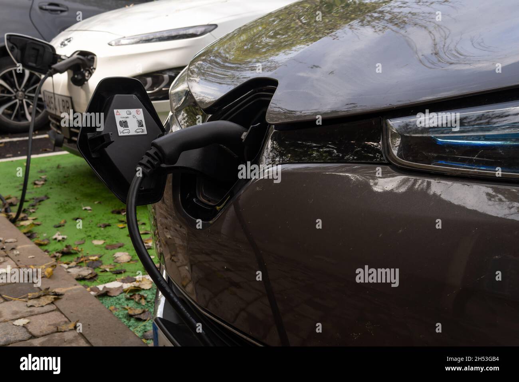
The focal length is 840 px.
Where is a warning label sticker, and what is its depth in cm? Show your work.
Pixel: (129, 122)
Edge pixels: (113, 112), (145, 130)
Apparent size = sqrt((145 - 113)^2 + (130 - 112)^2) = 37 px
Actual size ≈ 6.4 cm
Depth = focal length * actual size / apparent size = 840 * 6.4 / 37 = 145.3 cm
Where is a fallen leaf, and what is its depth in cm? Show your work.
Pixel: (43, 293)
Edge pixels: (27, 295), (62, 292)
Apparent size = sqrt((62 - 27)^2 + (295 - 292)^2) = 35 px
Actual size ≈ 9.5 cm
Depth = focal length * actual size / apparent size = 840 * 9.5 / 35 = 228.0 cm
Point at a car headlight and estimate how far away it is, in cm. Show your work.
Pixel: (165, 35)
Edge pixels: (108, 43), (217, 26)
Apparent size = sqrt((217 - 108)^2 + (43 - 26)^2) = 110 px
Actual size ≈ 37.7 cm
Depth = focal length * actual size / apparent size = 840 * 37.7 / 110 = 287.9 cm
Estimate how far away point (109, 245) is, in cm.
271.3
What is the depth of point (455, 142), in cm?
117.5
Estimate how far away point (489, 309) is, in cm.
110.8
